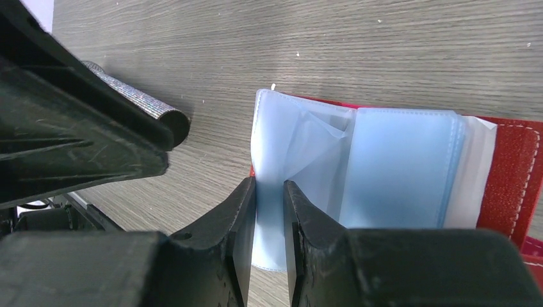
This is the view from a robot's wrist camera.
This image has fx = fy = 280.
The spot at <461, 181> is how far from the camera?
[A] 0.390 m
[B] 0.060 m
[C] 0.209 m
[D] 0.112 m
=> D
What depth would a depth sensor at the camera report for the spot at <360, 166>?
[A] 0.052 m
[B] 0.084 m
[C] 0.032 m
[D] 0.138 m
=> D
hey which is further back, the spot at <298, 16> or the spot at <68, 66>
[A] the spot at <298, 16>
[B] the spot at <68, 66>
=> A
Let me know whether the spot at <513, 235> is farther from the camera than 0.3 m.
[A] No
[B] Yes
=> A
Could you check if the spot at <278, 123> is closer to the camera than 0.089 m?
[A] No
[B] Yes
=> A
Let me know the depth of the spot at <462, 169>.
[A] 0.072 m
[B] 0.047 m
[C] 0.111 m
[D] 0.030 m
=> C
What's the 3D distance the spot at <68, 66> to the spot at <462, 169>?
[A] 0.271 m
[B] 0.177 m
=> B
